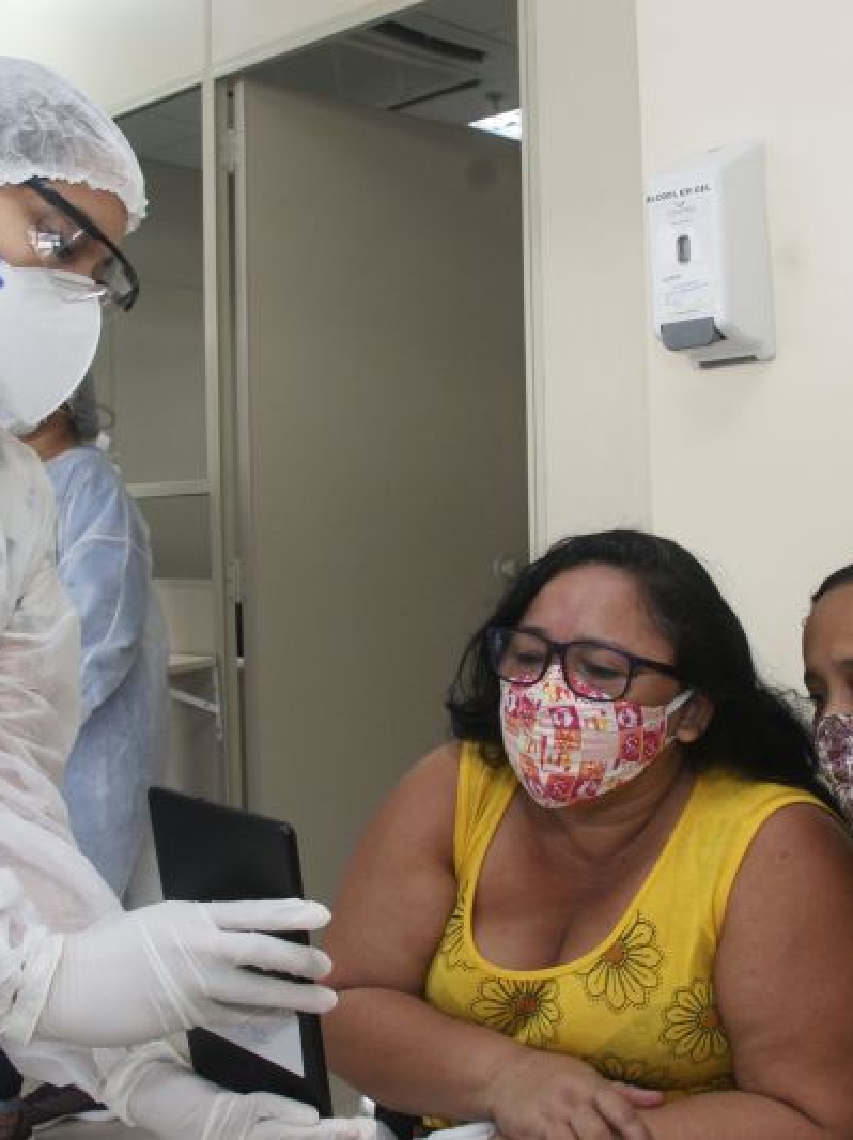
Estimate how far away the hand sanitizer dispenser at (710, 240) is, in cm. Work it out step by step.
Edges: (704, 153), (718, 366)
Actual size: about 26.2 cm
Apparent size = sqrt((718 - 704)^2 + (366 - 153)^2) = 213 px
Focal length: about 1360 px
Depth = focal length * actual size / apparent size = 1360 * 26.2 / 213 = 167.3 cm
